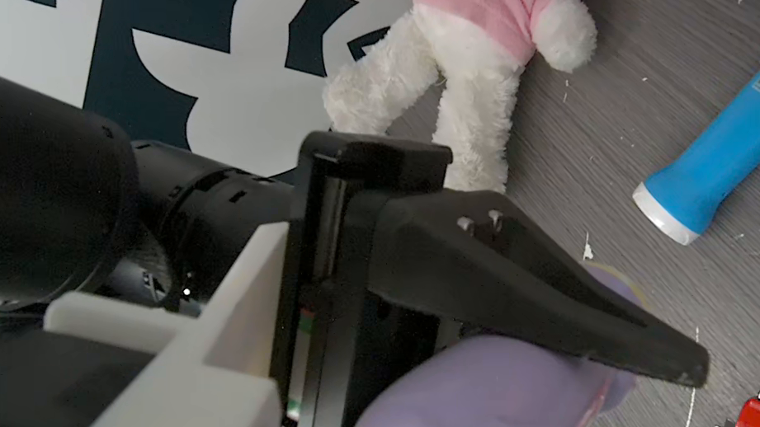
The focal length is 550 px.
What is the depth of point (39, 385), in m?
0.08
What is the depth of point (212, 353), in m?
0.10
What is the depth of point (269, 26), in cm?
61.1
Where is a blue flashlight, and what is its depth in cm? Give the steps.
Location: (679, 198)
Edge pixels: (712, 123), (756, 166)
Size in pixels = sqrt((756 - 712)^2 + (166 - 123)^2) = 62 px
Physical size ≈ 3.5 cm
Distance from the camera = focal length * physical size / size in pixels = 550 * 3.5 / 62 = 31.0 cm
